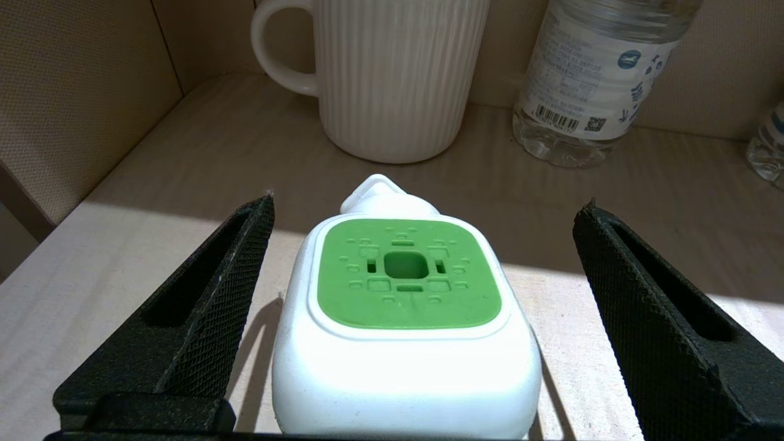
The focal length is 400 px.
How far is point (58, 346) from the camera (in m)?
0.148
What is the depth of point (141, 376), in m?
0.064
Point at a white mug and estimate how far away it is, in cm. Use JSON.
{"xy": [395, 45], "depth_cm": 18.7}
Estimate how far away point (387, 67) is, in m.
0.194
